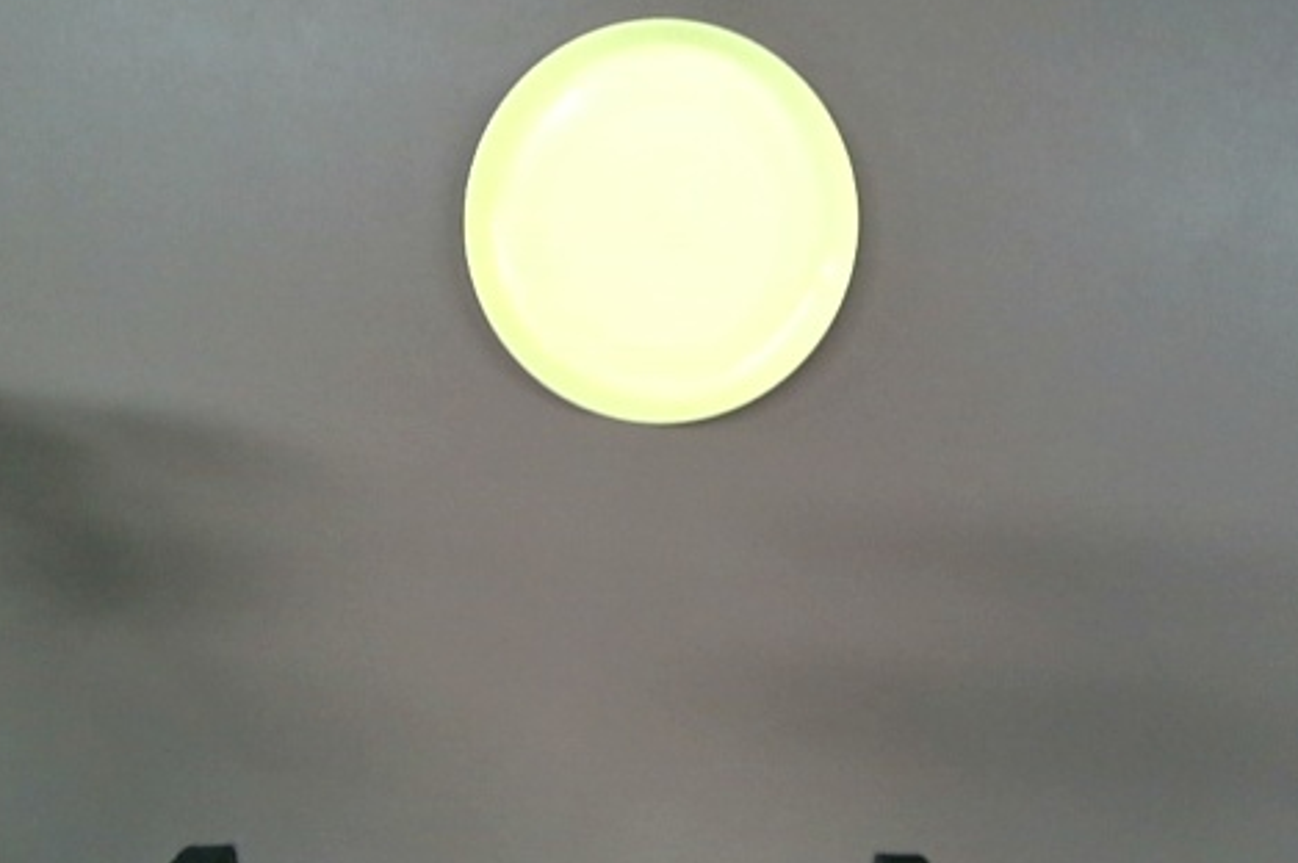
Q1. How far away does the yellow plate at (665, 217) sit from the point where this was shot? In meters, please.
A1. 0.513 m

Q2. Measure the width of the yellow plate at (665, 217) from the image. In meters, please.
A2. 0.187 m

